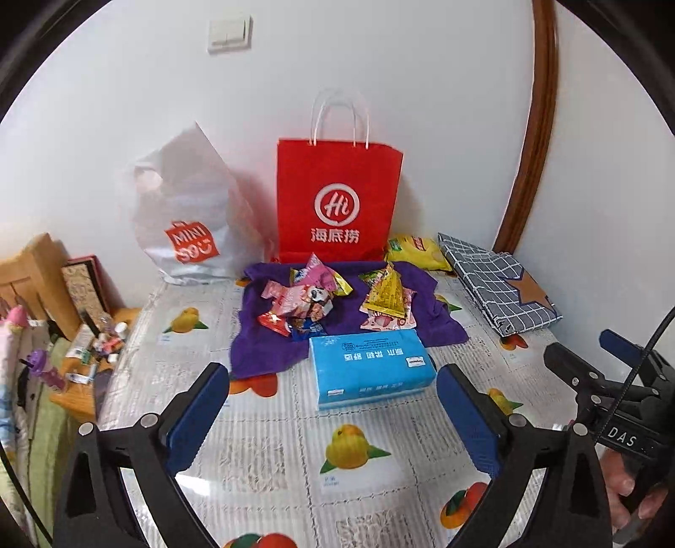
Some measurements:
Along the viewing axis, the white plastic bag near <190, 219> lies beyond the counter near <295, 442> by 11.3cm.
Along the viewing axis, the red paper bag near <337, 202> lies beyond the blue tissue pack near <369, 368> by 16.4cm.
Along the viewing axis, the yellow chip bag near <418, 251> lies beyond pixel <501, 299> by 9.4cm.
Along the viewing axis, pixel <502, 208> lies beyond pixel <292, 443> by 38.1cm.
